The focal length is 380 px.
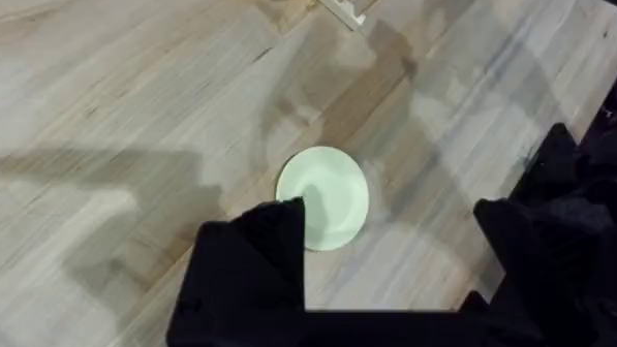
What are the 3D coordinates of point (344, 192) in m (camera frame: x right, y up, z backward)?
(0.041, -0.022, -0.431)

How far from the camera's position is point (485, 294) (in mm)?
523

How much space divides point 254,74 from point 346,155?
0.443ft

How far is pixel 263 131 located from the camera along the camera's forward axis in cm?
39.9

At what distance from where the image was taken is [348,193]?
433 millimetres

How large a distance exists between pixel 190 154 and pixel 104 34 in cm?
13.0

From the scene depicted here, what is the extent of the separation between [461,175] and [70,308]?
0.473 m

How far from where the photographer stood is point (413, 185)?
482 mm

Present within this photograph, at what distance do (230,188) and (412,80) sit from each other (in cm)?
28.0

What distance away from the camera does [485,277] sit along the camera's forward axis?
52.5cm

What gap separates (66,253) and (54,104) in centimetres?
12.6

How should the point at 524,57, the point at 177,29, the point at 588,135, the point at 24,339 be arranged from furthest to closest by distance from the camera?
the point at 588,135, the point at 524,57, the point at 177,29, the point at 24,339

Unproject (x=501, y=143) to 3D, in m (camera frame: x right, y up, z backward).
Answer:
(0.286, 0.045, -0.561)

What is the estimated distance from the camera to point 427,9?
51.6 cm

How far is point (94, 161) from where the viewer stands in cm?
32.8

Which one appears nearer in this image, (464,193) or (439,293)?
(439,293)

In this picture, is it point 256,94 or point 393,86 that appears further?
point 393,86

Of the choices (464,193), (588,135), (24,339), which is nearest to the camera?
(24,339)

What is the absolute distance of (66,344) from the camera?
0.307 metres

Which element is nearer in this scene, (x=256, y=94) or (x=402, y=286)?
(x=256, y=94)

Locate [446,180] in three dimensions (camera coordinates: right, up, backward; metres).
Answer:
(0.186, -0.009, -0.508)

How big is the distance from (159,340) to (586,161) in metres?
0.562

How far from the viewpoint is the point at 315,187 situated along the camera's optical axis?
418 mm
